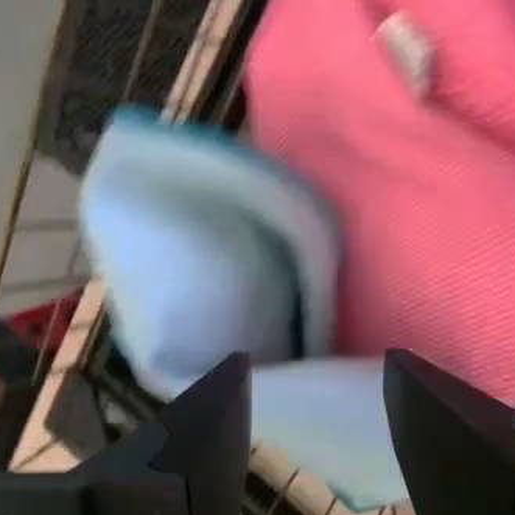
### What's the camera depth reading for the hot pink towel at (497, 234)?
Options: 67 cm | 23 cm | 39 cm | 14 cm
14 cm

### Please say if the hot pink towel at (497, 234) is on the left or right of the tool.
Options: left | right
right

### What's the gripper-frame vertical offset between the gripper's line and the hot pink towel at (497, 234)?
Options: up 2 cm | down 2 cm
up 2 cm

